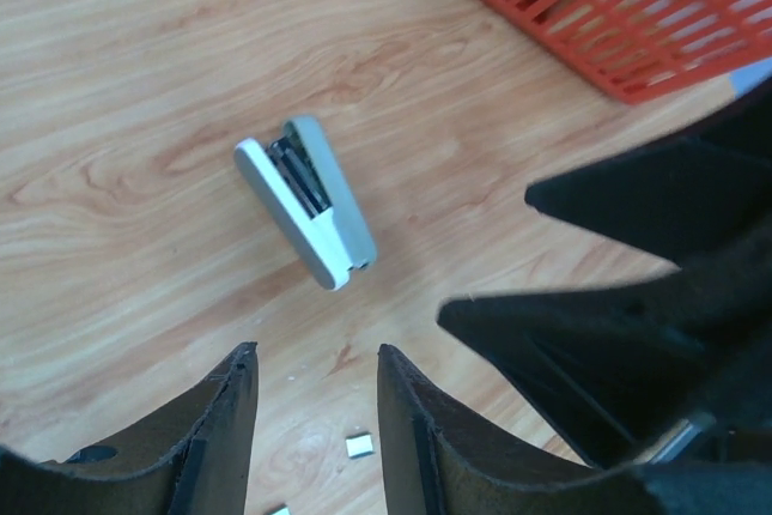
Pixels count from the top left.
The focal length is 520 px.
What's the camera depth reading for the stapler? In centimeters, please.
31.3 centimeters
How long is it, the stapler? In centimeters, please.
9.5 centimeters
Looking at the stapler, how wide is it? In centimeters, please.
5.0 centimeters
